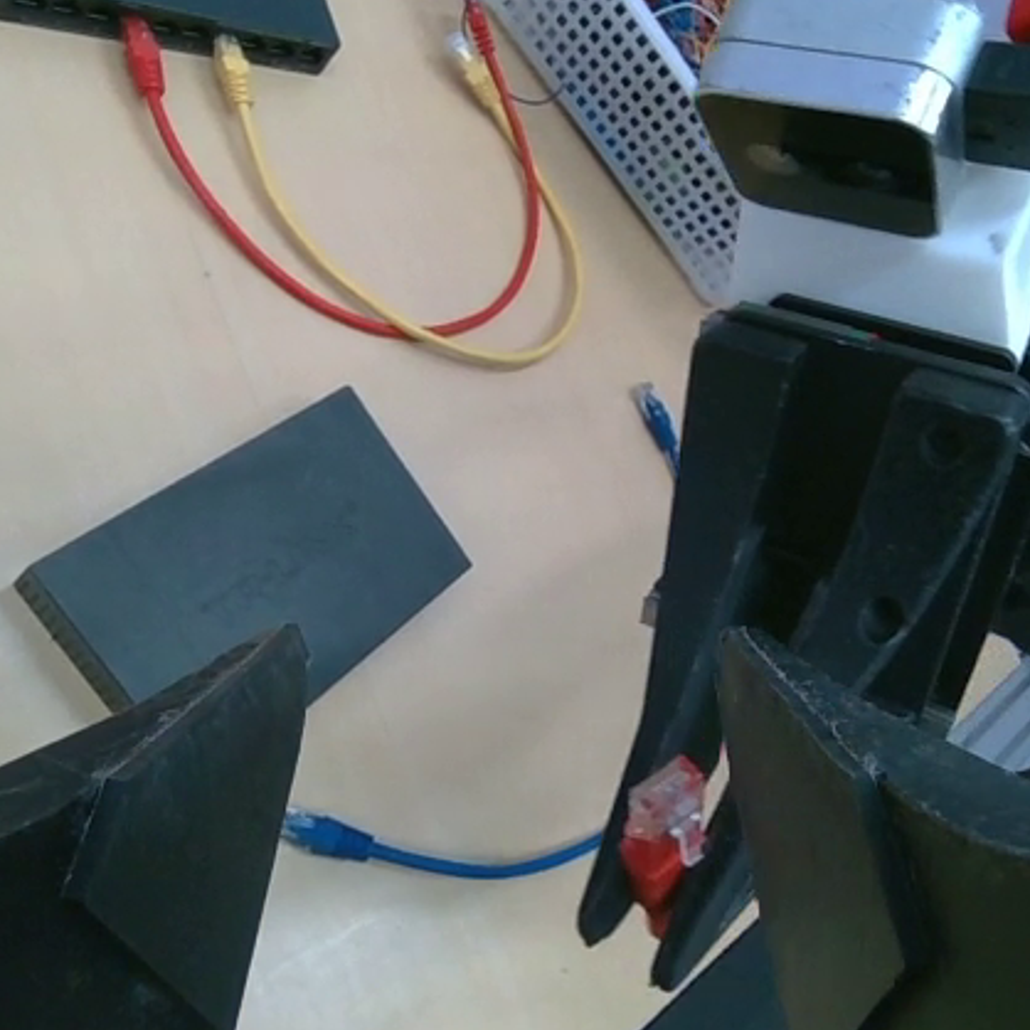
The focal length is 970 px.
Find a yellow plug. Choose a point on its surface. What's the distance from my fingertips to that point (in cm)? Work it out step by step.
Where the fingertips would meet: pixel (510, 644), depth: about 14.9 cm
Yellow plug: pixel (232, 67), depth: about 44.5 cm
Ahead = object depth - fingertip depth = 44.5 - 14.9 = 29.6 cm
Right of the fingertips: about -14.1 cm
Down from the fingertips: about -23.5 cm
Straight-line distance = sqrt(ahead^2 + right^2 + down^2) = sqrt(29.6^2 + (-14.1)^2 + (-23.5)^2) = 40.3 cm
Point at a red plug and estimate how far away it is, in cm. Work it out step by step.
Pixel: (144, 57)
Edge pixels: (138, 17), (150, 98)
Size in the image = sqrt((150 - 138)^2 + (98 - 17)^2) = 82 px
Physical size: about 3.6 cm
Distance = focal length * physical size / size in the image = 970 * 3.6 / 82 = 42.6 cm
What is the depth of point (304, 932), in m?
0.367
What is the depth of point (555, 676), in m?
0.485
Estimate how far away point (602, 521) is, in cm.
53.8
